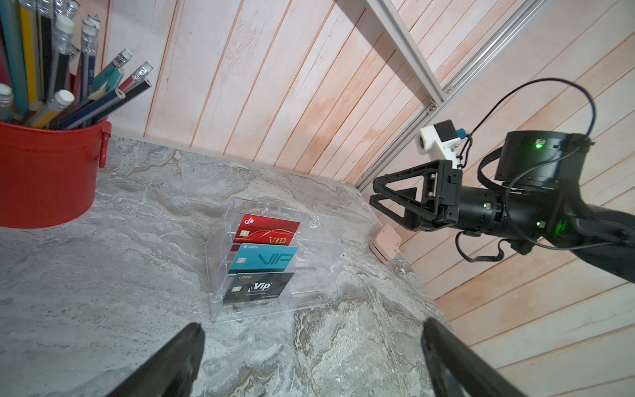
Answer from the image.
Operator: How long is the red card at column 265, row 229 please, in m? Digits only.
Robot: 0.08
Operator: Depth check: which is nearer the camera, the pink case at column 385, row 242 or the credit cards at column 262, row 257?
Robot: credit cards
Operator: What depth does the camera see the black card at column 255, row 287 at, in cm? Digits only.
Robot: 28
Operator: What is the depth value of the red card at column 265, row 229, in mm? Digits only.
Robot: 286
